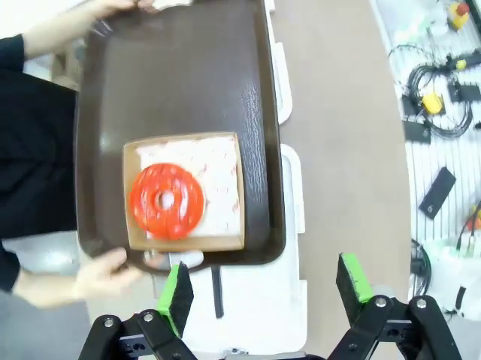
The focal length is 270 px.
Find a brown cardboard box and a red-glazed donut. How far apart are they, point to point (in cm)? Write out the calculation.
Brown cardboard box: pixel (139, 241), depth ~ 31.3 cm
Red-glazed donut: pixel (173, 223), depth ~ 28.8 cm
Gap across the image ~ 5.8 cm
Depth gap = 31.3 - 28.8 = 2.5 cm
Straight-line distance = sqrt(gap across the image**2 + depth gap**2) = sqrt(5.8**2 + 2.5**2) = 6.3 cm
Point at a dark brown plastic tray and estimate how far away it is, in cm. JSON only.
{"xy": [179, 70], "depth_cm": 33.3}
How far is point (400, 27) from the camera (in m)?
0.63
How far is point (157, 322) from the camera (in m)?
0.09
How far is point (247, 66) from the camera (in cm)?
31.9
